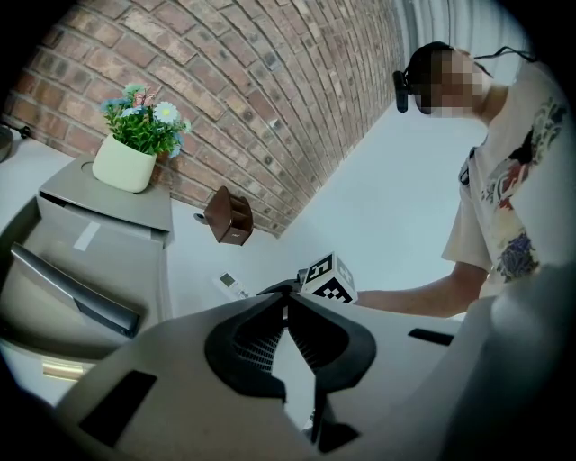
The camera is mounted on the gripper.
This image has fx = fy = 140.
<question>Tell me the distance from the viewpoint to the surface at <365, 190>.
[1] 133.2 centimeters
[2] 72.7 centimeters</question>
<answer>2</answer>
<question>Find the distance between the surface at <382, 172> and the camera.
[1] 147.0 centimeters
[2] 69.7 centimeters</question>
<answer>2</answer>
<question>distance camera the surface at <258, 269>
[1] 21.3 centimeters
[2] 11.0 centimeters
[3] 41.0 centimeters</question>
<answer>3</answer>
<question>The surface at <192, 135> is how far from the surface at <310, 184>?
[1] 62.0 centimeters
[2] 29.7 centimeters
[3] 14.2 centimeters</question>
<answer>1</answer>
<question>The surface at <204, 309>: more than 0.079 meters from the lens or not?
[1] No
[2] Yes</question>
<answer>2</answer>
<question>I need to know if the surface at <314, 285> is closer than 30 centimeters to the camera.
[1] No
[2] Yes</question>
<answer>2</answer>
